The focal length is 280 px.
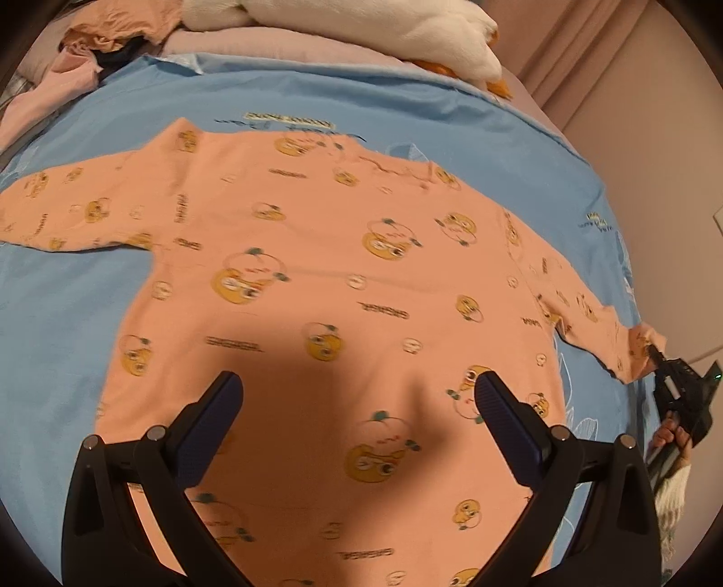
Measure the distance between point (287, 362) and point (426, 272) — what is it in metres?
0.128

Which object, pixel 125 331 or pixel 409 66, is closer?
pixel 125 331

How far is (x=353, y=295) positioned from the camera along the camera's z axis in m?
0.187

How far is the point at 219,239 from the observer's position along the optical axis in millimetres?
170

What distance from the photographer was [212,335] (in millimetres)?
144

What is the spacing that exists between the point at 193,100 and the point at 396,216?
12.04 inches

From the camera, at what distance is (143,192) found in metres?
0.161

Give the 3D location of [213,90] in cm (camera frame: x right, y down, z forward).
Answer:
(-19.7, -27.3, 25.3)

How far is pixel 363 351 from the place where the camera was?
0.563 ft

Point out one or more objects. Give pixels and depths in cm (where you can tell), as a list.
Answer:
- light blue sheet (406, 108): 33.2 cm
- pink curtain (587, 54)

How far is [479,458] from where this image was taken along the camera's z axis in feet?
0.518

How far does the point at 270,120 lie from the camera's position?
0.262 m

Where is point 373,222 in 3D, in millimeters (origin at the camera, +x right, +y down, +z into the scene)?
(9, -60, 223)

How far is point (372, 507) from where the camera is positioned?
126 millimetres

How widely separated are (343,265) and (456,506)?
188 mm

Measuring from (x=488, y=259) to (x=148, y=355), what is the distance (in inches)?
11.19

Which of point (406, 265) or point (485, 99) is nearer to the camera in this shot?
point (406, 265)

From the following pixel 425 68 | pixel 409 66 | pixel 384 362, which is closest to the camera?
pixel 384 362
